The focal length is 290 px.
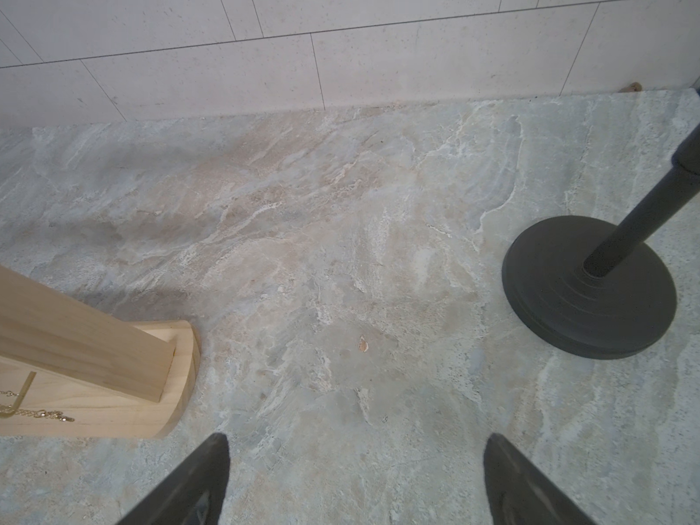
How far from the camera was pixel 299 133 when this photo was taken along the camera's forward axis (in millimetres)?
385

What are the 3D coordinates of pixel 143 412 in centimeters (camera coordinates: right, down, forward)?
(-15.8, 10.7, 22.2)

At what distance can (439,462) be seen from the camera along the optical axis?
19.0 cm

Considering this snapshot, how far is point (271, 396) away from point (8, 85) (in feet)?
2.023

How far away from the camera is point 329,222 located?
0.307m

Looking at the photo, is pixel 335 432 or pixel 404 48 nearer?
pixel 335 432

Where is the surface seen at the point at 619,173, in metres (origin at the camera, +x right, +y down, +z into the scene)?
(0.260, -0.079, 0.285)

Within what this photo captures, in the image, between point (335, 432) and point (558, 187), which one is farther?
point (558, 187)

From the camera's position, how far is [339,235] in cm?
29.6

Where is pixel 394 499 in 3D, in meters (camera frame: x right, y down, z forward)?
(0.029, 0.145, 0.185)

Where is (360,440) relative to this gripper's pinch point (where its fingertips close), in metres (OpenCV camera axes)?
(0.006, 0.063, 0.112)

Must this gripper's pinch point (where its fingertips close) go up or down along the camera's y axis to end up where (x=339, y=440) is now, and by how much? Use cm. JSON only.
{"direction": "down", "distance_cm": 6.4}

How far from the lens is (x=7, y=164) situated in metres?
0.452

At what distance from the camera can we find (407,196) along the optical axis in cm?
30.8

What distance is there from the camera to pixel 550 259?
0.232m

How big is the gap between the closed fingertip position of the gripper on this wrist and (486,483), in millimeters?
42

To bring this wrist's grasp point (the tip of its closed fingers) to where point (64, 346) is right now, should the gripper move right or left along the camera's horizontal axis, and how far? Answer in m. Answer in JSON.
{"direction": "left", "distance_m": 0.161}

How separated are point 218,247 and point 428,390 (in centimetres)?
24.1

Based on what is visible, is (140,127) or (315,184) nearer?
(315,184)

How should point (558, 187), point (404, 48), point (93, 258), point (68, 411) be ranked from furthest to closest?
point (404, 48) > point (93, 258) > point (558, 187) > point (68, 411)

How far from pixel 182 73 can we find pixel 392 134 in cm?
30.1

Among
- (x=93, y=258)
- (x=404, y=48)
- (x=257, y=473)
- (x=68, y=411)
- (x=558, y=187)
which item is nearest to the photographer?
(x=257, y=473)

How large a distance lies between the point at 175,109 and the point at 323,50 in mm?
248

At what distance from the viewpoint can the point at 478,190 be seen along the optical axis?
11.75 inches

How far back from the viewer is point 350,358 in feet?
0.765

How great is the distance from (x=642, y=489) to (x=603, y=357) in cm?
7.3

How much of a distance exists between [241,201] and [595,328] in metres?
0.343
